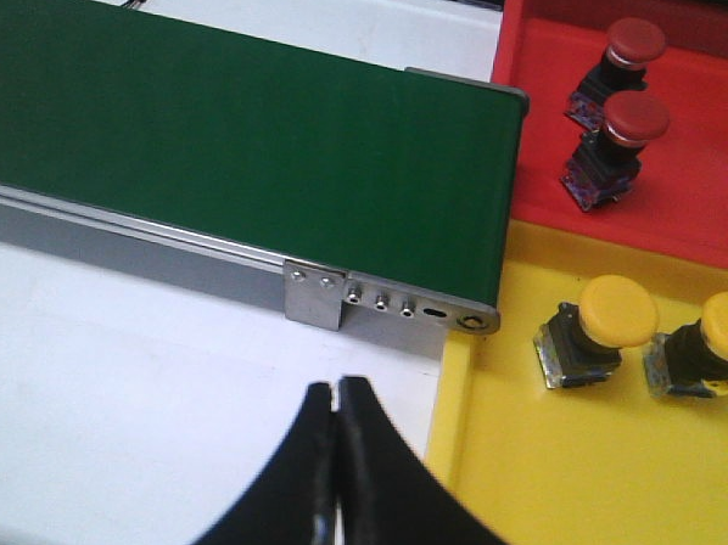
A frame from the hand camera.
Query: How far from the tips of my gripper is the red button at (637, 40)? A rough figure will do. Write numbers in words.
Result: thirty-seven centimetres
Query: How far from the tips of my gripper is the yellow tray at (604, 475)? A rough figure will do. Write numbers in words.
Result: twenty-six centimetres
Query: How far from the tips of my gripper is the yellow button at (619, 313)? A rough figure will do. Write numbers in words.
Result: twenty-two centimetres
